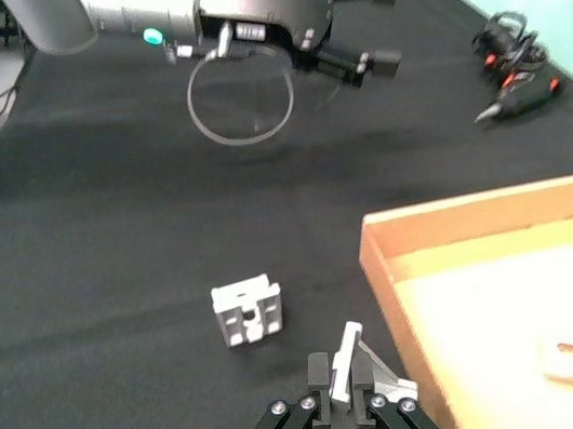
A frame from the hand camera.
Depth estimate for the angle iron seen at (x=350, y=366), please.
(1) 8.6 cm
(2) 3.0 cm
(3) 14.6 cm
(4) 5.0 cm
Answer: (3) 14.6 cm
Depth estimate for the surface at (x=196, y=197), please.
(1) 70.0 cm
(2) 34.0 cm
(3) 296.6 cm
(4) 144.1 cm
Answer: (2) 34.0 cm
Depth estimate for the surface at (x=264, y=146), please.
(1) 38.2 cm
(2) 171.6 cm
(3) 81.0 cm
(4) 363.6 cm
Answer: (1) 38.2 cm
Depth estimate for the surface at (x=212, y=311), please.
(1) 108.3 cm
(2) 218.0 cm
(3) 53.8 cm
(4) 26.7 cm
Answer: (4) 26.7 cm
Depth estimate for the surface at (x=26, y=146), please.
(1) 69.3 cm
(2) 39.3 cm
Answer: (2) 39.3 cm
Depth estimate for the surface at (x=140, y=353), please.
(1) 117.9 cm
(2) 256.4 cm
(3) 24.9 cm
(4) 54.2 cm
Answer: (3) 24.9 cm
